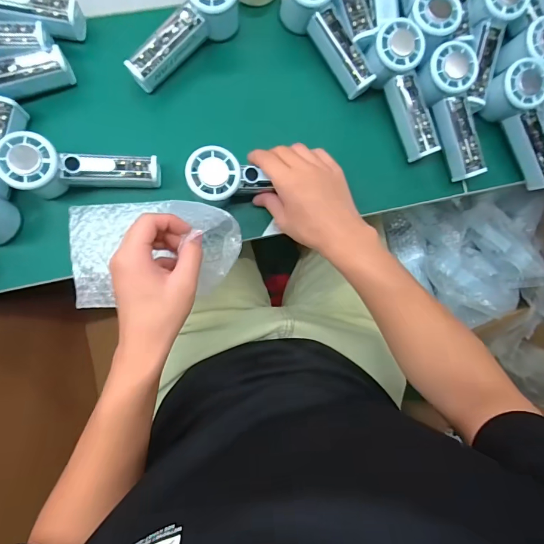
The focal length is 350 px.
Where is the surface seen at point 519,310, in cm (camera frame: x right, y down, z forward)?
(58.0, 9.0, 82.2)

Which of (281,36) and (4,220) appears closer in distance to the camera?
(4,220)

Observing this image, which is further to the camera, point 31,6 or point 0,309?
point 0,309

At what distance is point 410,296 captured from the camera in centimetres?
36.7

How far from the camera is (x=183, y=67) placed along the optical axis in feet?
1.43

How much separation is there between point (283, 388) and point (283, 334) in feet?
0.30

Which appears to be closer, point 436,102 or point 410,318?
point 410,318

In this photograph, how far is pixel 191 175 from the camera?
0.37 meters

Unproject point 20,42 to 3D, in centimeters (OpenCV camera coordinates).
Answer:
(-27.2, -24.8, 37.9)

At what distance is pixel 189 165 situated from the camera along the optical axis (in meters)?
0.37

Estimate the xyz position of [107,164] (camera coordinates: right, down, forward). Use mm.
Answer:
(-178, -117, 379)

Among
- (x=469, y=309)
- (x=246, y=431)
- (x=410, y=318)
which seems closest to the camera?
(x=246, y=431)

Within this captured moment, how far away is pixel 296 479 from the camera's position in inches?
10.01

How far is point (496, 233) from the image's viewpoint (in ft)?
2.37

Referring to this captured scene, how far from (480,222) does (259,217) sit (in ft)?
1.77

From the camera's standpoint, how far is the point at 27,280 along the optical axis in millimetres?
431

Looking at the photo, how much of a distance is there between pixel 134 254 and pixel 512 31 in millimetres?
530

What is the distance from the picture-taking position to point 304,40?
44.3 centimetres

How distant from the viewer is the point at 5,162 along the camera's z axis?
351 mm

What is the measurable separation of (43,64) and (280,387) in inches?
17.04

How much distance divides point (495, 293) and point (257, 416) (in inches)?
25.13

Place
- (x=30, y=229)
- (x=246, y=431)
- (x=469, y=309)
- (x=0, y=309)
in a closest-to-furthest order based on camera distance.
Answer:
1. (x=246, y=431)
2. (x=30, y=229)
3. (x=0, y=309)
4. (x=469, y=309)

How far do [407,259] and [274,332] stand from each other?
432 mm
